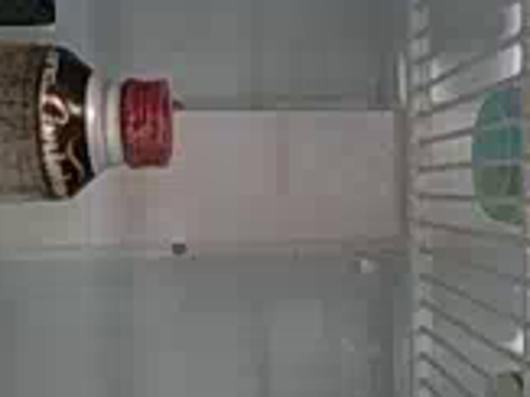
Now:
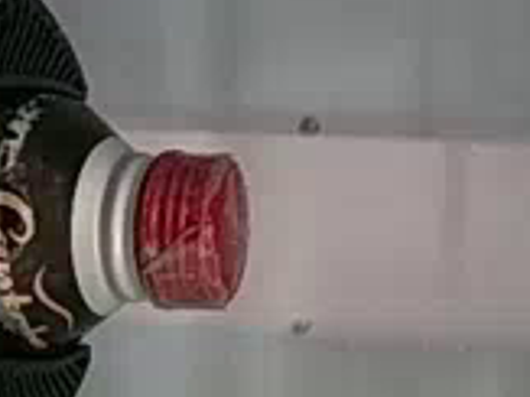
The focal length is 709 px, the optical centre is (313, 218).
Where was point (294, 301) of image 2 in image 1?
[173, 229]
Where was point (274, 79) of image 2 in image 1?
[148, 72]
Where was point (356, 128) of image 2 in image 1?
[209, 105]
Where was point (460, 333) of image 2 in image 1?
[291, 239]
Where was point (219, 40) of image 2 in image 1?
[105, 44]
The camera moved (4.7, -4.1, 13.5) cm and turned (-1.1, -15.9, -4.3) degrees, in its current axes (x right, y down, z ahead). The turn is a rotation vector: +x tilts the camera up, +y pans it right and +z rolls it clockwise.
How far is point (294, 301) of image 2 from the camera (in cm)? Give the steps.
Match in image 1: (173, 229)
Lens distortion: small
With the camera's turn undone = (173, 229) rotated by (1.1, 15.9, 4.3) degrees = (372, 212)
Parallax in y = 212 - 301 = -89 px
Pixels from centre = 212 - 218 = -6 px
Depth = (focal length · move down - pixels from centre · move ahead) / parallax = (709 · (-4.1) - (-6) · 13.5) / (-89) = (-2906.9 - (-81)) / (-89) = -2825.9 / (-89) = 31.8 cm
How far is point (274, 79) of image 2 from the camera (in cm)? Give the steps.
Match in image 1: (148, 72)
Lens distortion: small
With the camera's turn undone = (148, 72) rotated by (1.1, 15.9, 4.3) degrees = (359, 57)
Parallax in x = 359 - 274 = 85 px
Pixels from centre = 359 - 313 = 46 px
Depth = (focal length · move right - pixels from centre · move ahead) / parallax = (709 · 4.7 - 46 · 13.5) / 85 = (3332.3 - 621) / 85 = 2711.3 / 85 = 31.9 cm
